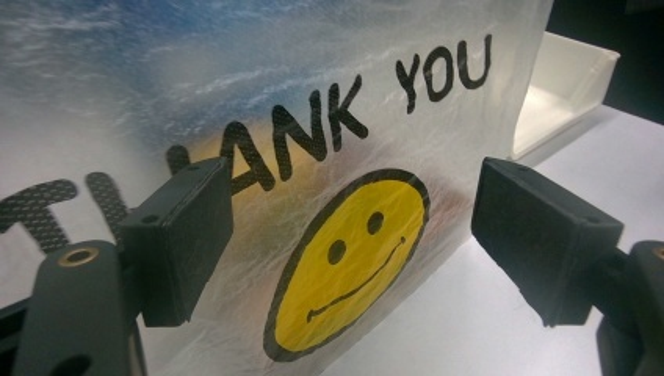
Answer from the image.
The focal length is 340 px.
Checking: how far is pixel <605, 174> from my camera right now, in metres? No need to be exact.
About 0.38 metres.

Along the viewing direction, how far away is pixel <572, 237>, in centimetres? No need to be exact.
It's 7 centimetres away.

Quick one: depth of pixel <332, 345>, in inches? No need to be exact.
The camera is 8 inches from pixel <332, 345>.

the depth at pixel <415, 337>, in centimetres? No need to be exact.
I'd say 22 centimetres.

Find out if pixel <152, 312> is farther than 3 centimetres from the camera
yes

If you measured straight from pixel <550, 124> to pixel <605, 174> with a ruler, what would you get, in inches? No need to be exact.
Just about 4 inches.

